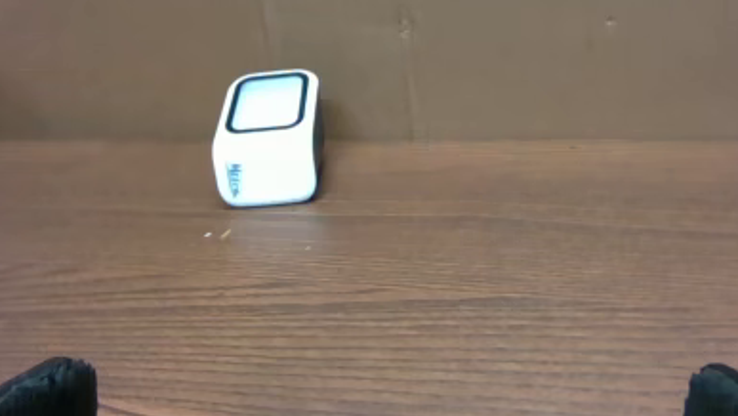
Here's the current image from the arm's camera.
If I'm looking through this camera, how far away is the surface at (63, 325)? 44.2 centimeters
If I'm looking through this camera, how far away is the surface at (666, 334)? 35.6 centimeters
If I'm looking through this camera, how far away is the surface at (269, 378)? 36.9 centimeters
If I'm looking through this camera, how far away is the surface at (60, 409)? 9.0 centimeters
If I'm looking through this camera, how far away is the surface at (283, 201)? 55.0 centimeters
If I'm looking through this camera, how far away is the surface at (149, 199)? 60.3 centimeters
